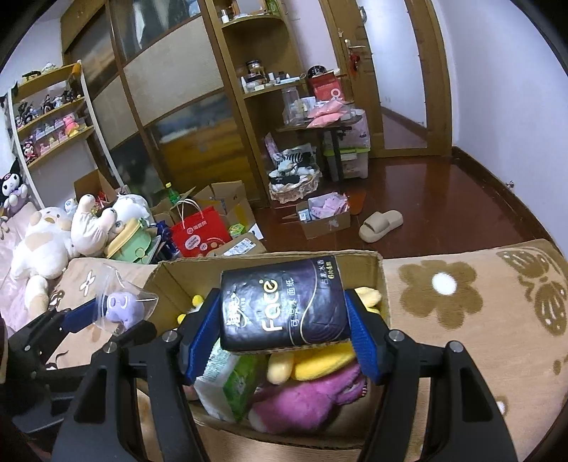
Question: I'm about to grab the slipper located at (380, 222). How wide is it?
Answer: I'd estimate 10.9 centimeters.

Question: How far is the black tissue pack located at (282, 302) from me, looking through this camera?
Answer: The depth is 10.2 centimeters.

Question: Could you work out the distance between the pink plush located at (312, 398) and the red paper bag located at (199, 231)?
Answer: roughly 86.0 centimeters

